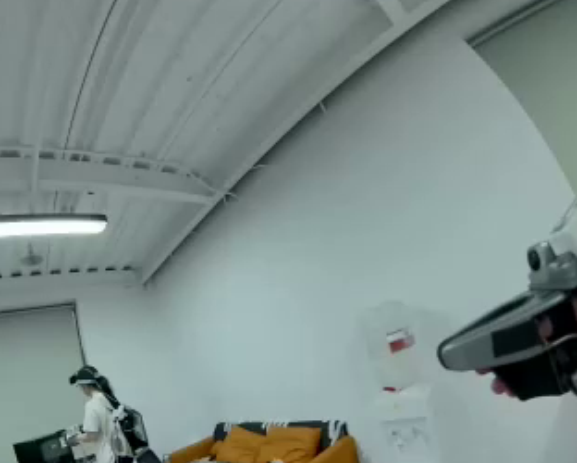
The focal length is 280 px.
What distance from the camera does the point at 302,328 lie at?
2099 mm

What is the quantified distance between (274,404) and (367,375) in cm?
96.5

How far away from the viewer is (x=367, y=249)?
1.891 metres

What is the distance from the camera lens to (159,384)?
3109mm

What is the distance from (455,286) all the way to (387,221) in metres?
0.566

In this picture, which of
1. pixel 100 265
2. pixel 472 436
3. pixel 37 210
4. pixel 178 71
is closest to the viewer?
pixel 472 436

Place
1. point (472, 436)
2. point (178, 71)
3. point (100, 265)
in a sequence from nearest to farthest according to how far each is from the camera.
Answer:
point (472, 436) → point (178, 71) → point (100, 265)

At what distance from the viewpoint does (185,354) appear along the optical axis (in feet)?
10.115

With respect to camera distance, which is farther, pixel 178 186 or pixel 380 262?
pixel 178 186

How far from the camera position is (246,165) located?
240.7cm

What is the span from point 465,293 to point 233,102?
6.408ft

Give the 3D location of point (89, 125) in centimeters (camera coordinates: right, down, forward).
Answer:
(-126.3, -80.8, 164.9)

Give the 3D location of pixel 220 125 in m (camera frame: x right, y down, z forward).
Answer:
(-0.500, -0.857, 2.241)

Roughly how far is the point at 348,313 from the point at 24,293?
3.654 metres

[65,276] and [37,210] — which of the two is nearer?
[37,210]

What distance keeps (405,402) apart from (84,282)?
386.9cm

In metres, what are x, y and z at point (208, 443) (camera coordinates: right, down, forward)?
(-0.803, 2.220, 2.293)

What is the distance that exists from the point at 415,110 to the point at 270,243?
4.675 ft

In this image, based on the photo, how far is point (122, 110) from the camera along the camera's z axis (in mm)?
1709

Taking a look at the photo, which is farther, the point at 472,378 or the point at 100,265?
the point at 100,265

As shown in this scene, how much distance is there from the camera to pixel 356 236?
195.1cm

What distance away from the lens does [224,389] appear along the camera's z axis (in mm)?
2570

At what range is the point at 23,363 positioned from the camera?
214.3 cm
